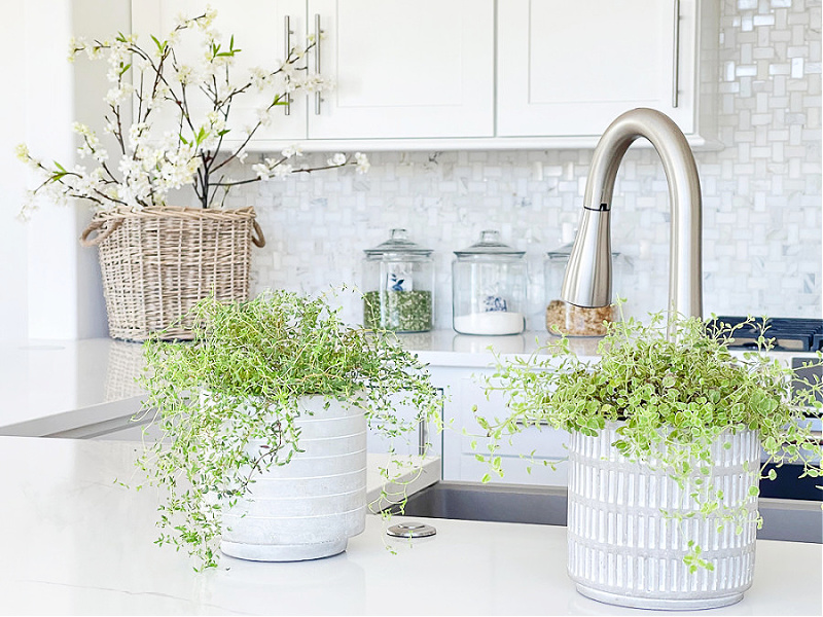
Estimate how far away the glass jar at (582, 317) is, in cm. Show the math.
Opposite edges: (571, 243), (571, 337)
Real span ≈ 26.4 cm
Span in pixels = 337 − 243 = 94 px
Focal length ≈ 1040 px
Depth = focal length × real span ÷ span in pixels = 1040 × 26.4 ÷ 94 = 292.1 cm
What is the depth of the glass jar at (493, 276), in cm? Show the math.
Opposite edges: (488, 230), (488, 336)
Real span ≈ 31.0 cm
Span in pixels = 336 − 230 = 106 px
Depth = focal length × real span ÷ span in pixels = 1040 × 31.0 ÷ 106 = 304.2 cm
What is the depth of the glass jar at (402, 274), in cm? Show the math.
Opposite edges: (399, 228), (399, 333)
Real span ≈ 31.0 cm
Span in pixels = 333 − 228 = 105 px
Depth = focal length × real span ÷ span in pixels = 1040 × 31.0 ÷ 105 = 307.0 cm
